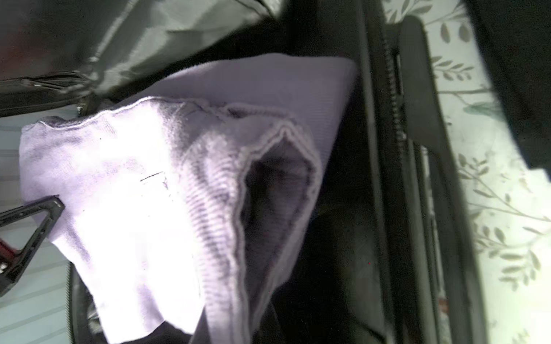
Depth comparison between point [139, 243] and point [31, 308]: which is farther?
Answer: Depth comparison of point [139, 243] and point [31, 308]: the farther is point [31, 308].
Need depth of point [510, 89] from the camera.
Answer: Point [510, 89] appears at a camera distance of 0.148 m.
How far away does point [384, 91] sit from the point where this was shot?
Answer: From where the picture was taken, point [384, 91] is about 0.093 m away.
Which has more distance from the camera: point [526, 321] or point [372, 151]?
Answer: Out of point [372, 151] and point [526, 321], the one further from the camera is point [526, 321].
Depth of point [381, 212] from the viewer?
Answer: The z-distance from the camera to point [381, 212] is 0.095 m.
